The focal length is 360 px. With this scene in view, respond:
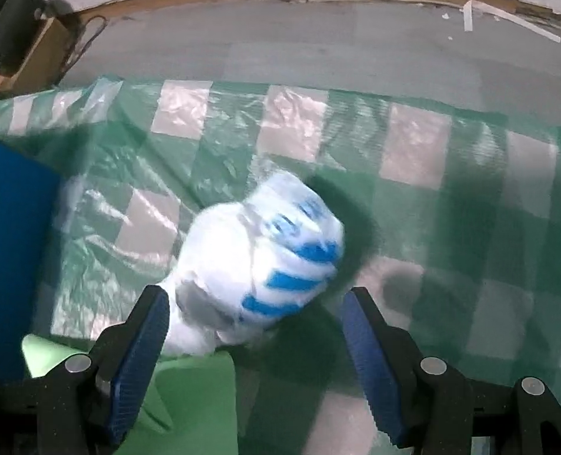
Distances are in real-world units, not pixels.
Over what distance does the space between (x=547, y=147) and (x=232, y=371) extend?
18.2 centimetres

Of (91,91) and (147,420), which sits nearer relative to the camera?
(147,420)

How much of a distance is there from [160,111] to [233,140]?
0.046 metres

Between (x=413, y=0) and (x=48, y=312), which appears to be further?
(x=413, y=0)

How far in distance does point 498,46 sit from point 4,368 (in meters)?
0.816

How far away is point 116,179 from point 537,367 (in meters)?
0.236

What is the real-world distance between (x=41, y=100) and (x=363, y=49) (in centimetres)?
55.6

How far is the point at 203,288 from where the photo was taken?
0.407ft

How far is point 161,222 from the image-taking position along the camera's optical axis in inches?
6.73

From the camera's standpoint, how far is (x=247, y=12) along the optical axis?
665 mm

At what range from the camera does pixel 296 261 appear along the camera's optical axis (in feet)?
0.382

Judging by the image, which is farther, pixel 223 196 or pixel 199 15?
pixel 199 15

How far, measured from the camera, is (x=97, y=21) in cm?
76.1

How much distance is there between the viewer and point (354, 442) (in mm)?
147

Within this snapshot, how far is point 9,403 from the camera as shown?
0.059 meters

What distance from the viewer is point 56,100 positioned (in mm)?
211

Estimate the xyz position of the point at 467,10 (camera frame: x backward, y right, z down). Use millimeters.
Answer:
(-551, 380, -416)

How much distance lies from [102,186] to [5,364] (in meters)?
0.128

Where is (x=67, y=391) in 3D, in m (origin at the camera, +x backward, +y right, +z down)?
(-0.063, -0.045, 0.037)

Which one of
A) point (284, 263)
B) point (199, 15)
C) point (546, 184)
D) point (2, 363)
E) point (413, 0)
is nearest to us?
point (284, 263)

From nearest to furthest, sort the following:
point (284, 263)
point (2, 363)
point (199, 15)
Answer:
point (284, 263) → point (2, 363) → point (199, 15)

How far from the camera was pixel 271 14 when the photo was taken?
0.652 m

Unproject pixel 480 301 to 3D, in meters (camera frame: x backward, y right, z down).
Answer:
(-0.146, 0.092, 0.035)
